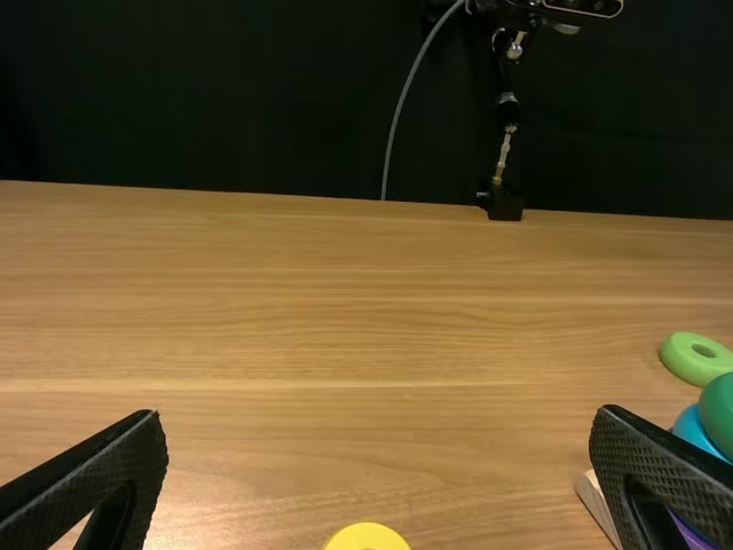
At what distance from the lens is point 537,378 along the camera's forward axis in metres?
0.337

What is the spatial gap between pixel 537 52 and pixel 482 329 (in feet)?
1.573

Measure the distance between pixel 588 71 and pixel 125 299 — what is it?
0.690 metres

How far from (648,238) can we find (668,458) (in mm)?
644

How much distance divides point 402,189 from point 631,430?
66.6cm

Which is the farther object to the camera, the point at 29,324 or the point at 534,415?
the point at 29,324

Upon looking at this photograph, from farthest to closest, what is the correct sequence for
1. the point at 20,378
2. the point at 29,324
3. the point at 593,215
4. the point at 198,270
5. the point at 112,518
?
the point at 593,215
the point at 198,270
the point at 29,324
the point at 20,378
the point at 112,518

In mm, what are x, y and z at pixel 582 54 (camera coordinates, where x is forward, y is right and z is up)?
(655, 313, 323)

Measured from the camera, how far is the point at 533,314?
41.2 cm

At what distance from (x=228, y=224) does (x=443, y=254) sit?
0.245 meters

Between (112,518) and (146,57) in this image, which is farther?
(146,57)

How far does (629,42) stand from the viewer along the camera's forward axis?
653 millimetres

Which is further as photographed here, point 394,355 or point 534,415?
point 394,355

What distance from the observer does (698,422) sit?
0.201 meters

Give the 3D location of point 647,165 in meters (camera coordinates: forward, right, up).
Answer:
(0.752, 0.470, 0.182)

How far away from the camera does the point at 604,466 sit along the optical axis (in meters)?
0.076

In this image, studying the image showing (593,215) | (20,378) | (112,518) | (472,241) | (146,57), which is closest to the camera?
(112,518)

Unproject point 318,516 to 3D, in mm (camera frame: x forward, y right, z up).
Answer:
(228, -26, -125)

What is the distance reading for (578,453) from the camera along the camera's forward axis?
0.279 m

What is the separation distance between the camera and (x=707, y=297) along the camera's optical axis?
479 millimetres

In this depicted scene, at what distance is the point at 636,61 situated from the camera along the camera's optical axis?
66.7 cm

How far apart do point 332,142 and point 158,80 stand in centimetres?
24.8

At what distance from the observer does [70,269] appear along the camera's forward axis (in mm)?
395
